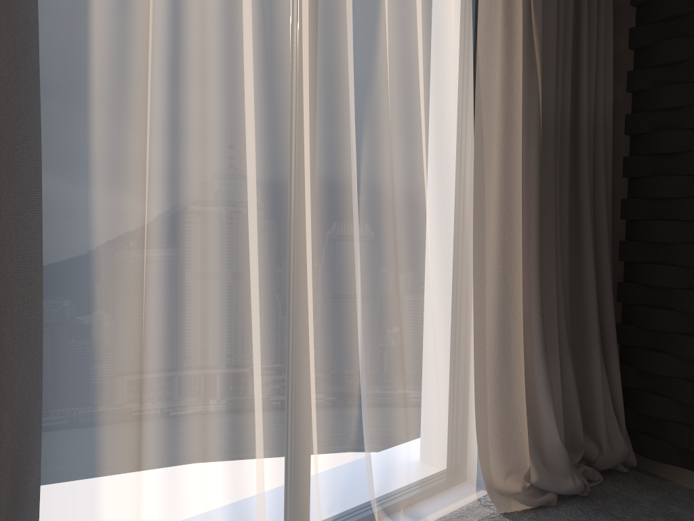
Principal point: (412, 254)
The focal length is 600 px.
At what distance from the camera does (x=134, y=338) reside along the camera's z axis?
1.39 metres

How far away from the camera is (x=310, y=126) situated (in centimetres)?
180

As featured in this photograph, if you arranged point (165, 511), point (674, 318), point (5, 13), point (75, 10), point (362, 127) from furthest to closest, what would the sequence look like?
point (674, 318), point (362, 127), point (165, 511), point (75, 10), point (5, 13)

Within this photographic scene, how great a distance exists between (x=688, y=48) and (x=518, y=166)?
0.97 m

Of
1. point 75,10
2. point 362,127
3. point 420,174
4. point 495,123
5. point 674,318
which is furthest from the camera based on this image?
point 674,318

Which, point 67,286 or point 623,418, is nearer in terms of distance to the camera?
point 67,286

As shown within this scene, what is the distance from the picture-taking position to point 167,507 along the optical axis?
1537 mm

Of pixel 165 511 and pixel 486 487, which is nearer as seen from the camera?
pixel 165 511

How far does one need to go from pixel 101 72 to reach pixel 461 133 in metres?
1.25

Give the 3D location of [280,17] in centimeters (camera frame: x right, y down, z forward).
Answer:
(-36, -64, 161)

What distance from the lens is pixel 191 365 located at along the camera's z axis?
1.50 meters

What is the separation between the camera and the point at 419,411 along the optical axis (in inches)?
85.5

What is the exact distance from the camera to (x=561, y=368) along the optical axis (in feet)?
8.50

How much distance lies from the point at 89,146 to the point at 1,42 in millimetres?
262

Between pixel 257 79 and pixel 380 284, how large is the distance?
2.43 ft

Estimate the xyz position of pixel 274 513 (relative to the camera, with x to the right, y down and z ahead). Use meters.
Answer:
(-0.41, 0.77, 1.78)

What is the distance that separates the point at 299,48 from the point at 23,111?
71cm

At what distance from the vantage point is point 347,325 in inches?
72.6

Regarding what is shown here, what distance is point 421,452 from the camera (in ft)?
7.22

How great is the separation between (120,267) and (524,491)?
189 centimetres

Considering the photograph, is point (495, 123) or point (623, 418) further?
point (623, 418)

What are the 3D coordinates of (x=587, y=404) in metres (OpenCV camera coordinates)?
(0.79, 0.67, 2.68)

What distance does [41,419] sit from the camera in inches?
47.8
